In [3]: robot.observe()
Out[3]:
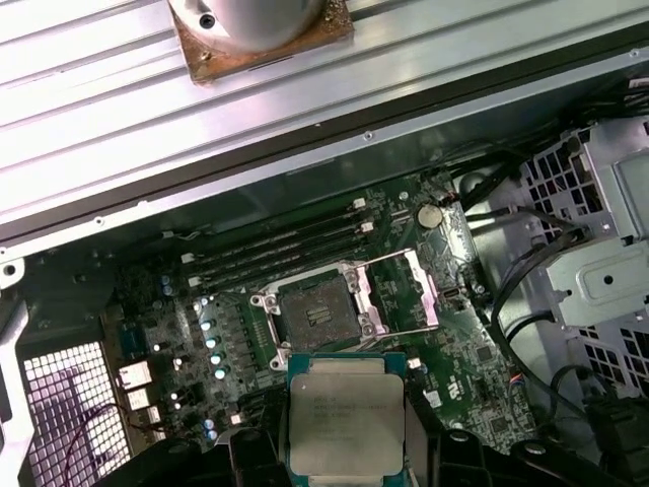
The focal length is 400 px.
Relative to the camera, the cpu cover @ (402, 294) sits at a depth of 33.7 centimeters.
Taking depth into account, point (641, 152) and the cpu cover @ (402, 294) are 19.0 centimeters apart.
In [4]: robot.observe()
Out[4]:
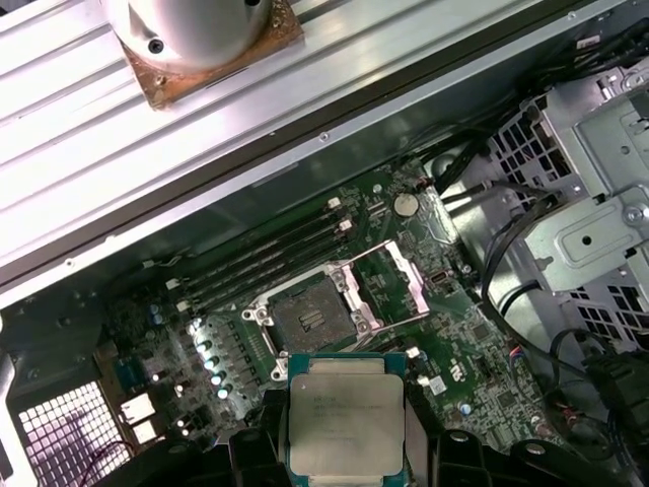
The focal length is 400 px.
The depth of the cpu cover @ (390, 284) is 33.8 centimeters.
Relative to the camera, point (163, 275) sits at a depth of 34.0 centimeters.
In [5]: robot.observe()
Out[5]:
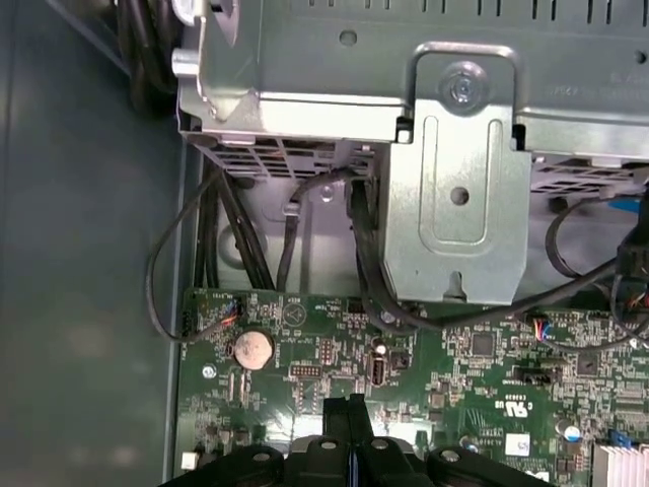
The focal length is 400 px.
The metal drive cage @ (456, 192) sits 13.5 centimeters from the camera.
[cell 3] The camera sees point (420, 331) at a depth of 33.2 centimeters.
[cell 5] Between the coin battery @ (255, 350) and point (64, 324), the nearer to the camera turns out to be point (64, 324).
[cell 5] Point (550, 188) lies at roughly 20.5 centimeters from the camera.
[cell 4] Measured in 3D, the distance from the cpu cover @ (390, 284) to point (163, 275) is 19.2 centimeters.
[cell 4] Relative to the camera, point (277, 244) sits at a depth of 34.0 centimeters.
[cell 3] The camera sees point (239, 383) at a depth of 33.3 centimeters.
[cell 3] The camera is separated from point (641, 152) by 25.8 centimeters.
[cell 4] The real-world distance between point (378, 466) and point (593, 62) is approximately 26.5 centimeters.
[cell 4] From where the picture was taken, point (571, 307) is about 34.5 centimeters away.
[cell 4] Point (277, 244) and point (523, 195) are 21.0 centimeters apart.
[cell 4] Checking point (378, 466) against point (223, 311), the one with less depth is point (378, 466).
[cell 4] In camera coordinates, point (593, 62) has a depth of 24.8 centimeters.
